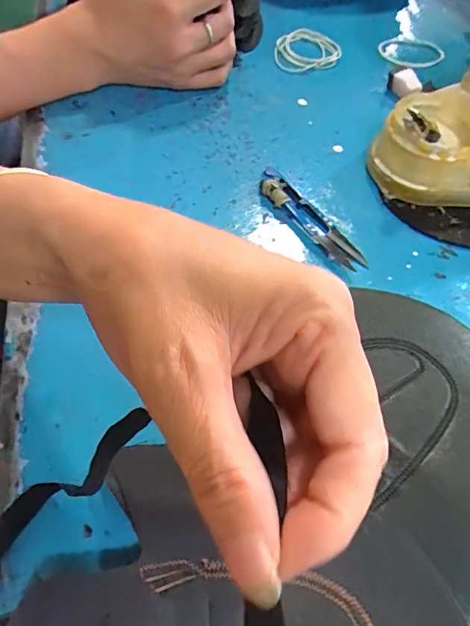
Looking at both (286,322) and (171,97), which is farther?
(171,97)

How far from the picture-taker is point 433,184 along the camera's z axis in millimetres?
333

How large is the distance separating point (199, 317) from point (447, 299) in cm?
23.7

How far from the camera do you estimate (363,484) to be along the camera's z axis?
0.111 metres

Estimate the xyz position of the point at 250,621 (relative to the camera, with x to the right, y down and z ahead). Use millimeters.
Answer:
(6, 128, 186)

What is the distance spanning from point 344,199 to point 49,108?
0.260 m

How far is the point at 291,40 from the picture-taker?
471 mm

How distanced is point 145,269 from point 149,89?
1.130 ft

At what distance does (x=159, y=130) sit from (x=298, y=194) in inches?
5.40

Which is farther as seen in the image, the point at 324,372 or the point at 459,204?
the point at 459,204

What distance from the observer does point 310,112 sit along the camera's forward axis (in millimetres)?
408

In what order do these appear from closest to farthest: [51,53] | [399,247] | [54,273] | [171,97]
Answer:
[54,273] < [399,247] < [51,53] < [171,97]

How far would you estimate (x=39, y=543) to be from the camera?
8.51 inches

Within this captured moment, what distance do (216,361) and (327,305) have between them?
0.111ft

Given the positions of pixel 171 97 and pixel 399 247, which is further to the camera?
pixel 171 97

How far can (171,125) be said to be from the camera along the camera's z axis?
1.272 feet

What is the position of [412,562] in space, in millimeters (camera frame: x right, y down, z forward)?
(81, 114, 206)

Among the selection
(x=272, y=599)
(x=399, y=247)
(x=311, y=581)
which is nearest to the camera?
(x=272, y=599)

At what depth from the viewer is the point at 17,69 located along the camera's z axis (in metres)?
0.346

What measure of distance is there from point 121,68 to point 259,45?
16.3 centimetres

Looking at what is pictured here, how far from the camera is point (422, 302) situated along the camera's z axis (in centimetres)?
29.9

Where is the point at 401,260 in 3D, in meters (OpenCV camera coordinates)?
(0.118, -0.037, 0.318)

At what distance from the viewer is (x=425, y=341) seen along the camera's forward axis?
0.918ft
